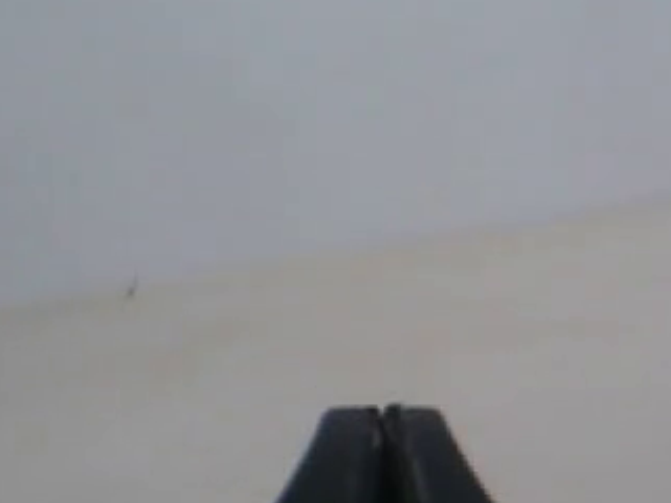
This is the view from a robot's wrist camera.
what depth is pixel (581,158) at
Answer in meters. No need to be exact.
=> around 0.66 m
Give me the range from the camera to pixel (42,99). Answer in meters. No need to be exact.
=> around 0.66 m
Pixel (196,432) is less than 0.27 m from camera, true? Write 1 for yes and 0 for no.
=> 0
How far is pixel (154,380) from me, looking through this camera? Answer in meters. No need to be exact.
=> around 0.61 m
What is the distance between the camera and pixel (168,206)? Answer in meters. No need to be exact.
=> around 0.70 m
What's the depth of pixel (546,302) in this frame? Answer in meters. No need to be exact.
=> around 0.60 m
